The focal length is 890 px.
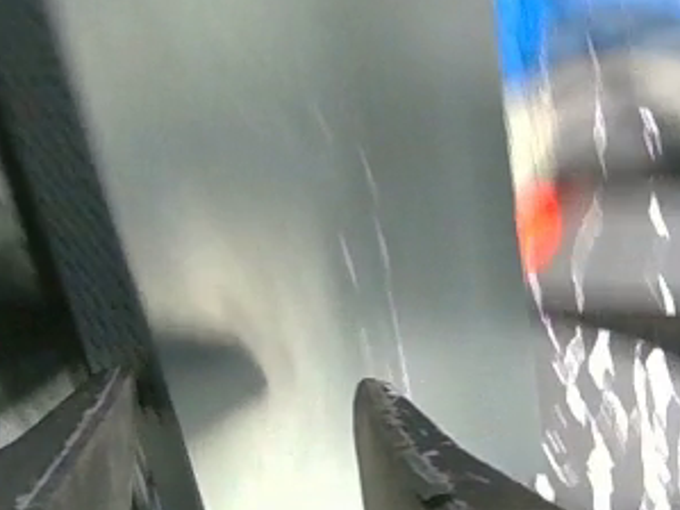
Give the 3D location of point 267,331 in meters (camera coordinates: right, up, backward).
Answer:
(-0.013, -0.013, -0.155)

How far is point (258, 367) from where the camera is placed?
15.6 centimetres

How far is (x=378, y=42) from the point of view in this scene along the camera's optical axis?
16.4cm

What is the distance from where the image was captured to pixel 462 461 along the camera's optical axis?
10.4 centimetres

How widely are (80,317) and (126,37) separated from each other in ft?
0.162

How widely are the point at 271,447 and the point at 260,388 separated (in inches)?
0.51

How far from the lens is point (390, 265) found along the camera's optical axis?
175 mm

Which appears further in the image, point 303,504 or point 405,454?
point 303,504

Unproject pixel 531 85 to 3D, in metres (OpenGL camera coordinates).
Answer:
(0.051, 0.046, -0.248)

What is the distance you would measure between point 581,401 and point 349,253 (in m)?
0.161

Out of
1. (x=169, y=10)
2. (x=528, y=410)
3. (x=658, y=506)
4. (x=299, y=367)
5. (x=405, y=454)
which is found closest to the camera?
(x=405, y=454)

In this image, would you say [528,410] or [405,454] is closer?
[405,454]

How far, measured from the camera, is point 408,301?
0.180 meters

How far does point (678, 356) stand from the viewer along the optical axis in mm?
218

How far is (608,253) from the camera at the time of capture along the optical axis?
29.8 centimetres

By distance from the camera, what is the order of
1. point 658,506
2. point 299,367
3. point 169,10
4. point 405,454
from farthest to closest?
point 658,506 > point 299,367 > point 169,10 > point 405,454

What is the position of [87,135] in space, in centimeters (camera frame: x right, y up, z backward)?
(-3.7, 1.7, -12.7)

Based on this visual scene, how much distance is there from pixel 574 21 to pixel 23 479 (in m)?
0.217

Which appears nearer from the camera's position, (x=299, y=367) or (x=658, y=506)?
(x=299, y=367)

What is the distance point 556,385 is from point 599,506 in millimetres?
66

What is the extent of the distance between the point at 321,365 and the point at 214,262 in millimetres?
34

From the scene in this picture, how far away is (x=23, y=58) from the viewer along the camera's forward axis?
12.8 centimetres

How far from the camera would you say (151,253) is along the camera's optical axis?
0.447 feet
